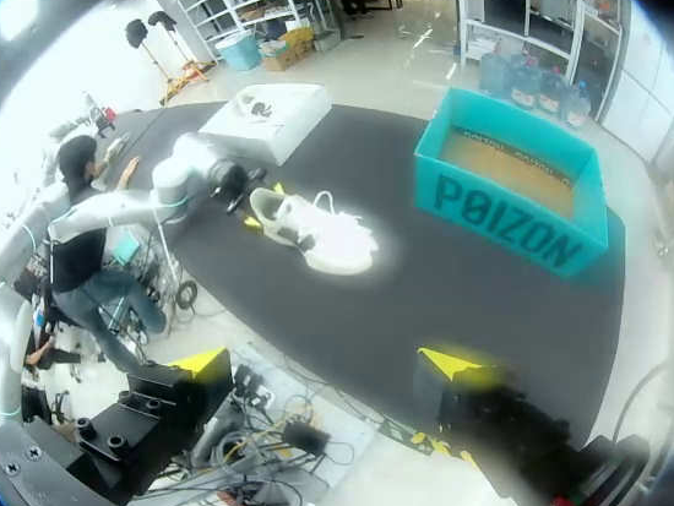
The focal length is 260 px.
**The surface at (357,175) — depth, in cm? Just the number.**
61.7

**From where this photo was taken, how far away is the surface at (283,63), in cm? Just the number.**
254.4

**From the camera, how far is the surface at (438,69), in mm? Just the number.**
2024

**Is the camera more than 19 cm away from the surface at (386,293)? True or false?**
True.

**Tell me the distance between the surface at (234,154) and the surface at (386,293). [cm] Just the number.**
66.5

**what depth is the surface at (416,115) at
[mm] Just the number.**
1778

